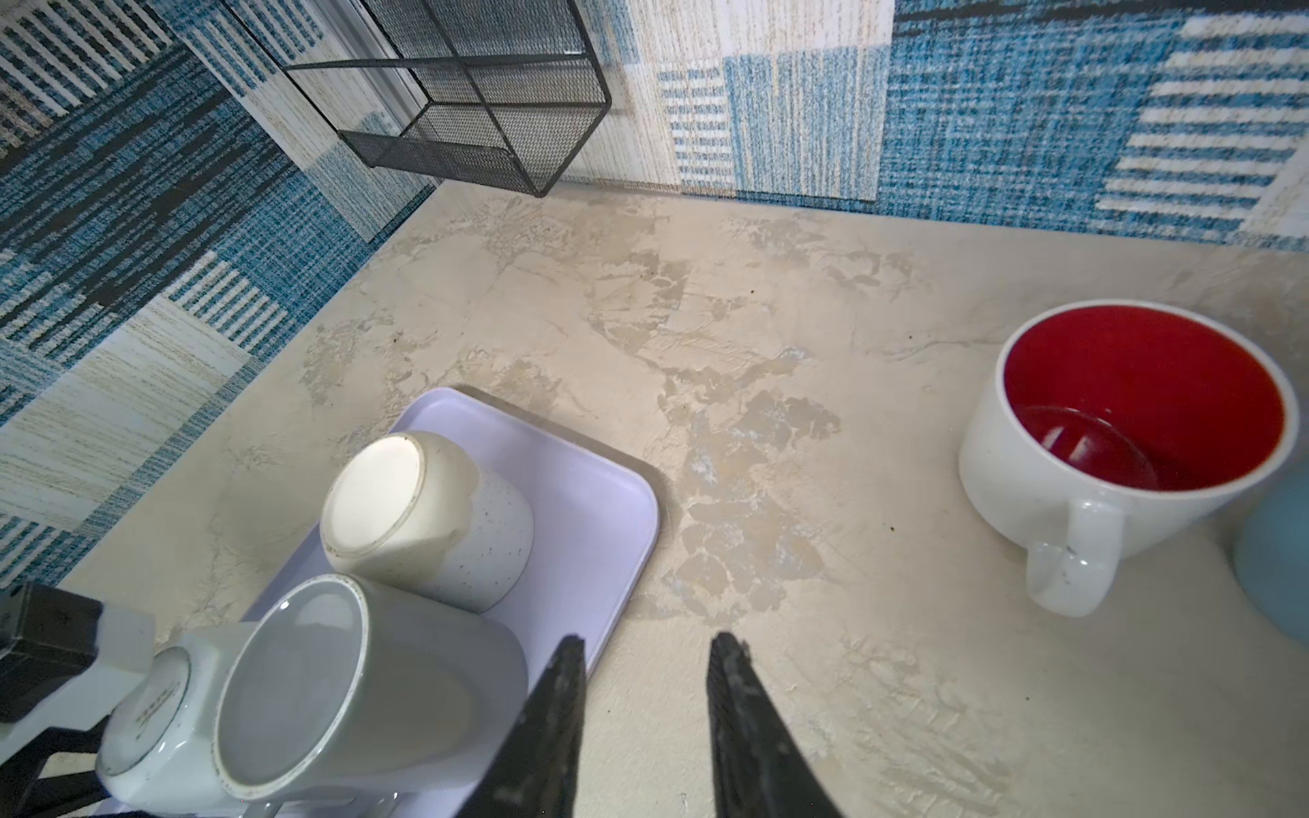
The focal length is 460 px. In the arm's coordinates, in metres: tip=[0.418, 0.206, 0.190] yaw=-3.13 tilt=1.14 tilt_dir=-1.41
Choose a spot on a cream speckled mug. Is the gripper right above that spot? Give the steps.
Cream speckled mug: pixel (424, 516)
Spot straight below the gripper: (750, 731)
Error right in the image ≈ -0.144 m
Error up in the image ≈ 0.087 m
Image right, in the arm's axes = (cos(yaw), sin(yaw)) = (cos(-3.13), sin(-3.13)) = (-1.000, -0.012)
Image up, in the arm's axes = (-sin(yaw), cos(yaw)) = (0.012, -1.000)
Move = error right · image right + error up · image up = -0.144 · (-1.000, -0.012) + 0.087 · (0.012, -1.000) = (0.145, -0.085) m
Goal = tip + move = (0.418, 0.206) + (0.145, -0.085) = (0.563, 0.121) m
Length of the move = √(0.145² + (-0.085)²) = 0.168 m
Lined up (within 0.02 m)? 0.168 ≥ 0.02, so no
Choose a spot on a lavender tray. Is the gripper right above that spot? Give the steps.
Lavender tray: pixel (588, 509)
Spot straight below the gripper: (750, 731)
Error right in the image ≈ -0.091 m
Error up in the image ≈ 0.120 m
Image right, in the arm's axes = (cos(yaw), sin(yaw)) = (cos(-3.13), sin(-3.13)) = (-1.000, -0.012)
Image up, in the arm's axes = (-sin(yaw), cos(yaw)) = (0.012, -1.000)
Move = error right · image right + error up · image up = -0.091 · (-1.000, -0.012) + 0.120 · (0.012, -1.000) = (0.092, -0.119) m
Goal = tip + move = (0.418, 0.206) + (0.092, -0.119) = (0.510, 0.087) m
Length of the move = √(0.092² + (-0.119)²) = 0.150 m
Lined up (within 0.02 m)? 0.150 ≥ 0.02, so no
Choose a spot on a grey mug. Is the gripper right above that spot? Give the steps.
Grey mug: pixel (339, 686)
Spot straight below the gripper: (750, 731)
Error right in the image ≈ -0.141 m
Error up in the image ≈ 0.011 m
Image right, in the arm's axes = (cos(yaw), sin(yaw)) = (cos(-3.13), sin(-3.13)) = (-1.000, -0.012)
Image up, in the arm's axes = (-sin(yaw), cos(yaw)) = (0.012, -1.000)
Move = error right · image right + error up · image up = -0.141 · (-1.000, -0.012) + 0.011 · (0.012, -1.000) = (0.141, -0.009) m
Goal = tip + move = (0.418, 0.206) + (0.141, -0.009) = (0.559, 0.197) m
Length of the move = √(0.141² + (-0.009)²) = 0.141 m
Lined up (within 0.02 m)? 0.141 ≥ 0.02, so no
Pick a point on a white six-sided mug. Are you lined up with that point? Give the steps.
White six-sided mug: pixel (155, 714)
Spot straight below the gripper: (750, 731)
Error right in the image ≈ -0.243 m
Error up in the image ≈ 0.007 m
Image right, in the arm's axes = (cos(yaw), sin(yaw)) = (cos(-3.13), sin(-3.13)) = (-1.000, -0.012)
Image up, in the arm's axes = (-sin(yaw), cos(yaw)) = (0.012, -1.000)
Move = error right · image right + error up · image up = -0.243 · (-1.000, -0.012) + 0.007 · (0.012, -1.000) = (0.243, -0.004) m
Goal = tip + move = (0.418, 0.206) + (0.243, -0.004) = (0.661, 0.202) m
Length of the move = √(0.243² + (-0.004)²) = 0.243 m
Lined up (within 0.02 m)? 0.243 ≥ 0.02, so no
